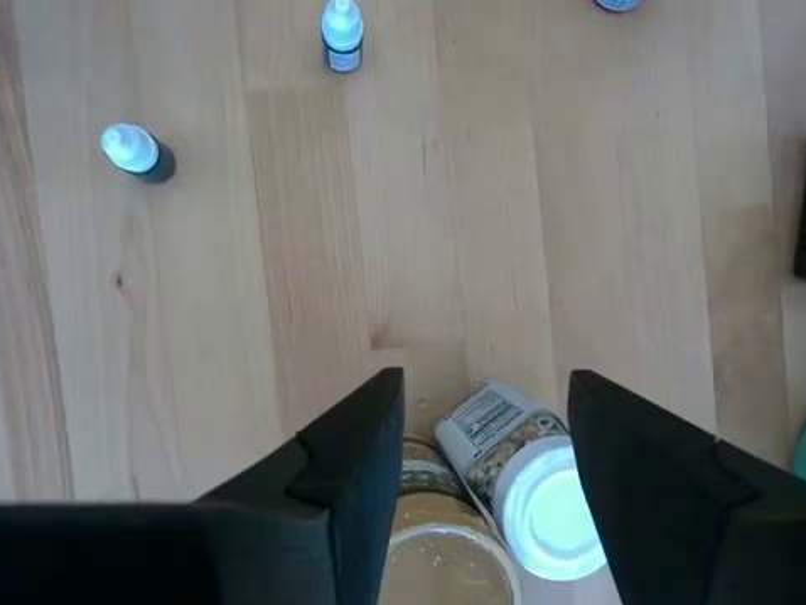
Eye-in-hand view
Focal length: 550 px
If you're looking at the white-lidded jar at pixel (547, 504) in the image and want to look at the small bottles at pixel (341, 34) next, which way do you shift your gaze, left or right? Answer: Left.
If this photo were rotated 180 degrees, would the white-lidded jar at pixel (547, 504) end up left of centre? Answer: Yes.
